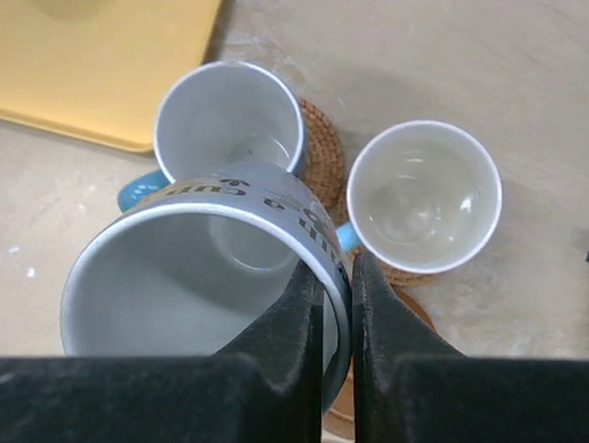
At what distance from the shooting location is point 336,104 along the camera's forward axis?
398 millimetres

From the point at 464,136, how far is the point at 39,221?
315 mm

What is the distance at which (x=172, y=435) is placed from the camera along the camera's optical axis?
33 mm

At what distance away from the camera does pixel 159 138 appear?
29.5cm

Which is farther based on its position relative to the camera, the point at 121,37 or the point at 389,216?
the point at 121,37

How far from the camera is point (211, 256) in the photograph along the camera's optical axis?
188 millimetres

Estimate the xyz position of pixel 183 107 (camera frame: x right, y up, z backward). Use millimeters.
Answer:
(-63, 66, -308)

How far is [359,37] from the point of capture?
401 mm

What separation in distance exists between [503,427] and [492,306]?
371mm

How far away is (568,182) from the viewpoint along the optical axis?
376 mm

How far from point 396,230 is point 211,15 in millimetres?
212

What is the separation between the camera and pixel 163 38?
411 mm

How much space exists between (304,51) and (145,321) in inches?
11.74

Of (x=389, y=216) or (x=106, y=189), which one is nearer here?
(x=389, y=216)

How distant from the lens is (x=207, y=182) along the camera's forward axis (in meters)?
0.137

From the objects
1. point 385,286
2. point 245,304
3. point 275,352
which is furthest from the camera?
point 245,304

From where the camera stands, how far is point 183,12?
0.412 meters

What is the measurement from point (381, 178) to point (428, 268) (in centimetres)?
9.4

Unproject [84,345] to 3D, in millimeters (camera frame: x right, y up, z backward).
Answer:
(-51, -30, -134)

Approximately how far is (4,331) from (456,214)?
0.336 meters

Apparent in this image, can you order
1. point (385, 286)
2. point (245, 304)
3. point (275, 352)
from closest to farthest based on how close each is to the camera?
point (275, 352) < point (385, 286) < point (245, 304)

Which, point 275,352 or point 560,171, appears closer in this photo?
point 275,352

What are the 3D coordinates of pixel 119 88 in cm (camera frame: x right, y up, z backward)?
(-13.3, 10.1, -41.1)
